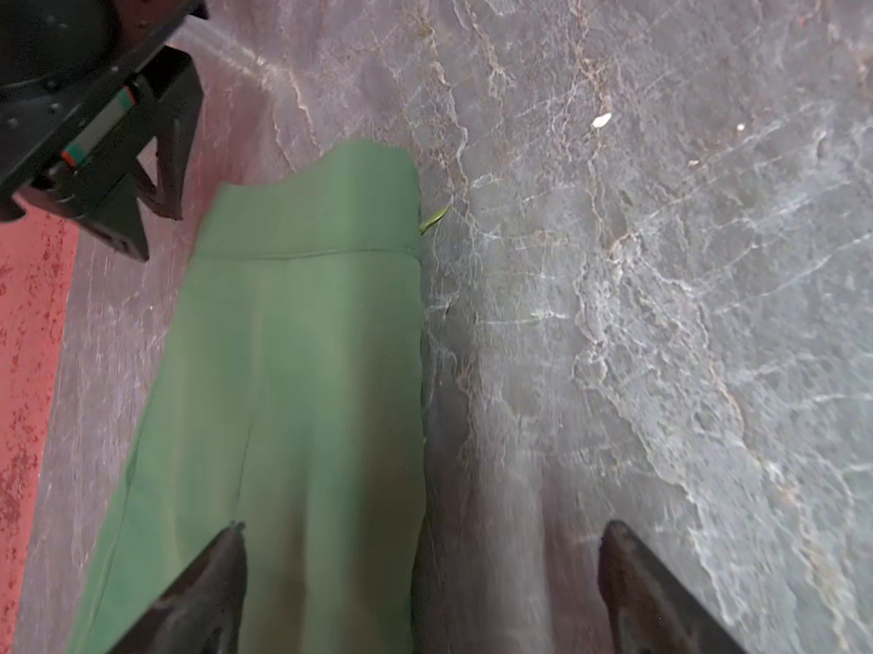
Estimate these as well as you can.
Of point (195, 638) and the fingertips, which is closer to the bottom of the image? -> Point (195, 638)
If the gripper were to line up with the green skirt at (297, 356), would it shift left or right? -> Left
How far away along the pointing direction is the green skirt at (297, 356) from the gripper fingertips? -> ~0.080 meters
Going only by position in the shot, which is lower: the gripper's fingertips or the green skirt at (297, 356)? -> The gripper's fingertips
